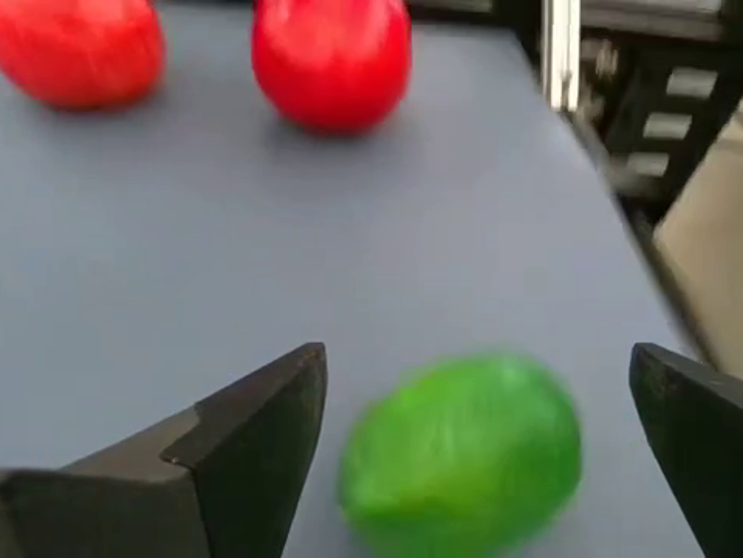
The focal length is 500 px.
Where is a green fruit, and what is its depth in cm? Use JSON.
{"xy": [460, 475], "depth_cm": 11.5}
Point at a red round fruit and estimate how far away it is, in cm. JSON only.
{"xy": [78, 48], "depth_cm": 23.2}
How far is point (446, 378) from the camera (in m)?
0.134
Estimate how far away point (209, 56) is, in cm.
32.5
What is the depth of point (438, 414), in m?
0.124
